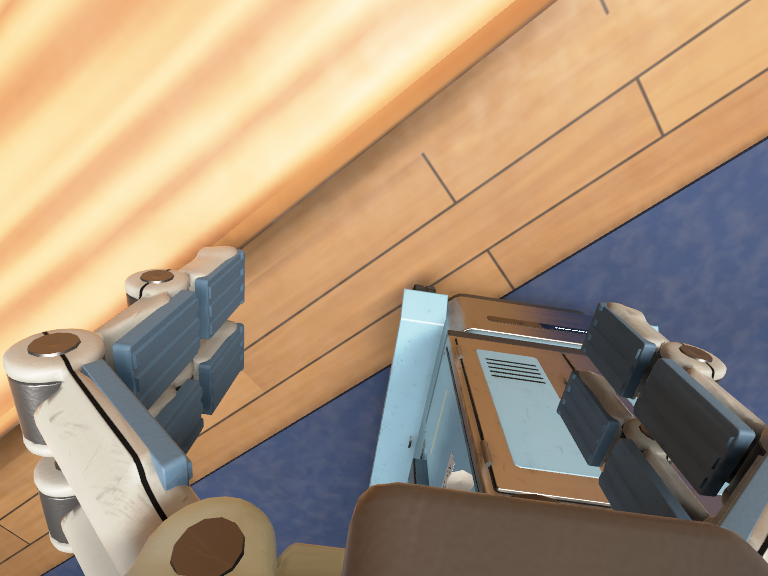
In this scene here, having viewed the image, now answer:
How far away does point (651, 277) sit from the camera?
93.4cm

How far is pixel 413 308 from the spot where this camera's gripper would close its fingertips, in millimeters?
689

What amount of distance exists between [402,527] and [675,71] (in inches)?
40.46

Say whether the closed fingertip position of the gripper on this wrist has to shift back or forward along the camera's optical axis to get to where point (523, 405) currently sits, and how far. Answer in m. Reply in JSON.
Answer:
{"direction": "forward", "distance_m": 0.397}

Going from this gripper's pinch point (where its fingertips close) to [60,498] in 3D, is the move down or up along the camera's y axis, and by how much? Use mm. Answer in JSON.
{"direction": "down", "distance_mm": 25}

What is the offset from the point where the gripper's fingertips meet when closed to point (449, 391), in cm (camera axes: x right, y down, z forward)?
(8.8, 13.8, 46.7)

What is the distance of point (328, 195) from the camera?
0.896m

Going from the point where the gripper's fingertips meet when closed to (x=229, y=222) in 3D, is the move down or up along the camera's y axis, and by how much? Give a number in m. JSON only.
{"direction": "up", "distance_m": 0.040}

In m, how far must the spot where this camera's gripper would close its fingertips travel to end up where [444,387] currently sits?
0.532

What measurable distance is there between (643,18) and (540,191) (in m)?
0.342

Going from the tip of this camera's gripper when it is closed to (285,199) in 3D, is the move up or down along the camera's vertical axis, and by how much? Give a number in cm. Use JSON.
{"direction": "up", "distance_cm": 4.8}

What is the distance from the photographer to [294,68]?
12.3 centimetres

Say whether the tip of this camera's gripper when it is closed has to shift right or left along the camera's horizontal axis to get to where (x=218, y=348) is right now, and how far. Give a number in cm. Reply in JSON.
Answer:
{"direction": "left", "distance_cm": 6.3}

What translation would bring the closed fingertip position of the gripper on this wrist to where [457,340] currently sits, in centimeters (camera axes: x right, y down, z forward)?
(11.2, 7.0, 53.7)

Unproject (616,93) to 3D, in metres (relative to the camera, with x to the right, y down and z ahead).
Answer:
(0.452, -0.378, 0.800)

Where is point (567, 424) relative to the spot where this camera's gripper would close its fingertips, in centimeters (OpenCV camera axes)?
(5.6, 3.2, 0.0)

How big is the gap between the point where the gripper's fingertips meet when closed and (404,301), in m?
0.691

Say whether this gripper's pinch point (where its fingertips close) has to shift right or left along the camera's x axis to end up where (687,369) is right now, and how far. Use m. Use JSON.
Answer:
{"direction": "right", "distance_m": 0.069}

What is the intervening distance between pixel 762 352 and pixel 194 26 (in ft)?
4.389

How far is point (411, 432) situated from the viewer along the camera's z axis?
93.7cm
